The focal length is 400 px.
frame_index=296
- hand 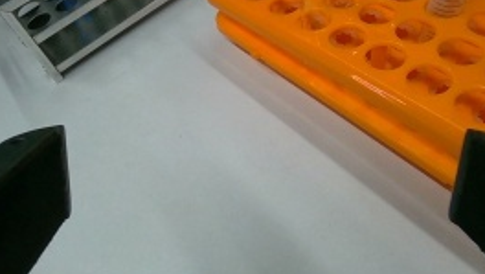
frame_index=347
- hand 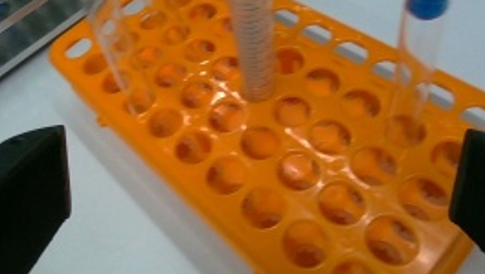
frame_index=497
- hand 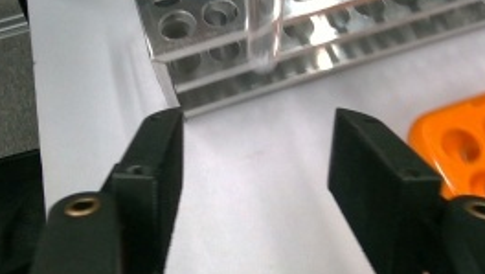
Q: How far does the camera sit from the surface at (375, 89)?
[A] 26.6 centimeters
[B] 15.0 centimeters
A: [A]
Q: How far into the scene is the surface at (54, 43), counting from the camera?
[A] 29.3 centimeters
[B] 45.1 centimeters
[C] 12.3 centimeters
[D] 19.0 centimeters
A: [A]
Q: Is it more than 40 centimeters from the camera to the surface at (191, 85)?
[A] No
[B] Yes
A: [A]
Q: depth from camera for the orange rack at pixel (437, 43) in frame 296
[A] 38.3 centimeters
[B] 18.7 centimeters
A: [B]
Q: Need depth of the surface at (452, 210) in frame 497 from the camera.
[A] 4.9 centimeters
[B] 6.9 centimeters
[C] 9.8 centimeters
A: [B]
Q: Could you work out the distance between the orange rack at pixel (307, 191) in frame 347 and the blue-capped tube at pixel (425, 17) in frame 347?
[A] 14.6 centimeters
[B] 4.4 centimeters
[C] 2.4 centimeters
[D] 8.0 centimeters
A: [D]
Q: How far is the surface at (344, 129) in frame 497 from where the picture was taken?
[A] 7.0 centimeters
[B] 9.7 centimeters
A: [B]
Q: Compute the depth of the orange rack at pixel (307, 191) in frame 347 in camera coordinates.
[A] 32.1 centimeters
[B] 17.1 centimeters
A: [B]
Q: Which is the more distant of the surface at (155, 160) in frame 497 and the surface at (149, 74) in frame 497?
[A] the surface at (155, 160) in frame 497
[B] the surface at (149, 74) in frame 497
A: [B]
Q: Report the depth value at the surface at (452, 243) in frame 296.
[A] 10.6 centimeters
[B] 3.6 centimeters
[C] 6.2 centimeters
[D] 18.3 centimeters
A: [D]
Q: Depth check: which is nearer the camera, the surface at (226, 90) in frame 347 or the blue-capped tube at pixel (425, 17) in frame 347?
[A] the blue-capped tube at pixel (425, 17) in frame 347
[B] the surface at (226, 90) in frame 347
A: [A]
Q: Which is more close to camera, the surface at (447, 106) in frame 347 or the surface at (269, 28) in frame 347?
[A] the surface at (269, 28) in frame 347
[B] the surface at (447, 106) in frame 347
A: [A]
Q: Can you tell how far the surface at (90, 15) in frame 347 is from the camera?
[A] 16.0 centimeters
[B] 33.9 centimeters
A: [A]
